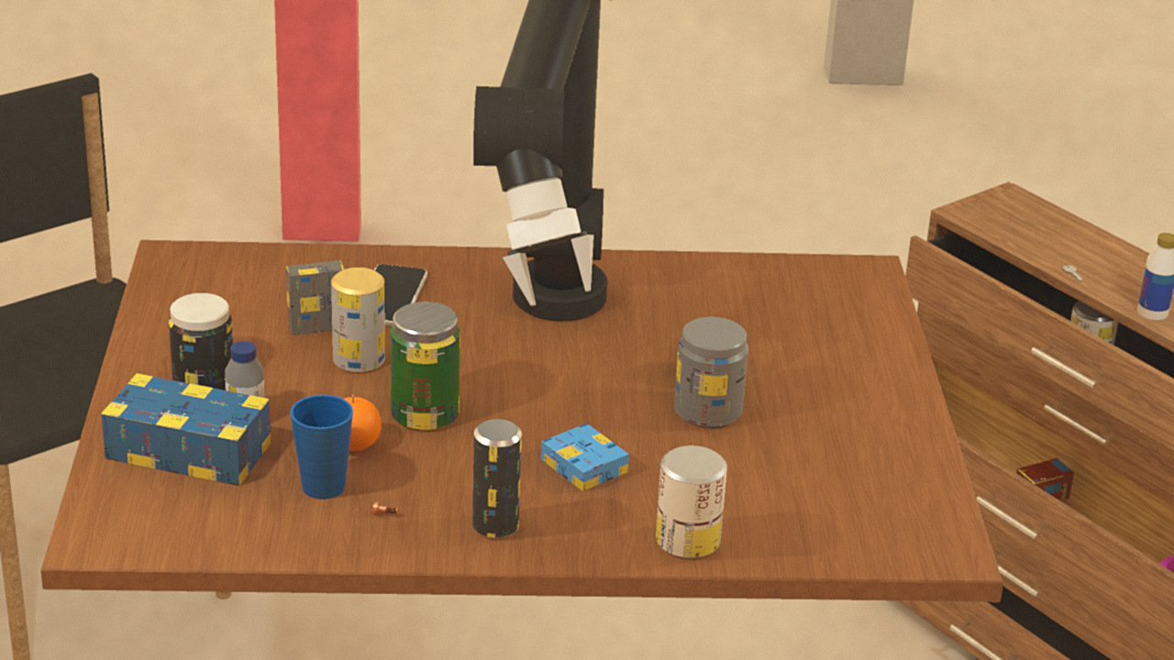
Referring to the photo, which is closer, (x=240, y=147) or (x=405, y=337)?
(x=405, y=337)

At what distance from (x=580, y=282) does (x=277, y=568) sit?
682mm

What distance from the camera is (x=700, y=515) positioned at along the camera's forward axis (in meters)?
2.431

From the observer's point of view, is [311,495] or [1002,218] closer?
[311,495]

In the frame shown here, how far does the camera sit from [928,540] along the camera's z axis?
2516 mm

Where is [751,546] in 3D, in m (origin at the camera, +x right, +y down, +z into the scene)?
(0.188, 0.248, 2.491)

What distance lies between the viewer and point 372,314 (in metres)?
2.734

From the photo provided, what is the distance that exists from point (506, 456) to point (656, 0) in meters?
4.026

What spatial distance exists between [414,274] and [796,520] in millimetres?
718

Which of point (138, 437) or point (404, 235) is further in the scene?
point (404, 235)

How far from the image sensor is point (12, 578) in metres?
3.521

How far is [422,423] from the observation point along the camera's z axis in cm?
265.4

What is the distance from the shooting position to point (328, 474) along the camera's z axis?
2.514 metres

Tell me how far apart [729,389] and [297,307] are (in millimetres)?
582

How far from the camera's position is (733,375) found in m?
2.661

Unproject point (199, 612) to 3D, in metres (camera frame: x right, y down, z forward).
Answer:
(-0.676, 0.493, 3.801)

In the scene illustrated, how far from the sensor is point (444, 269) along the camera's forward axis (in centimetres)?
301.5
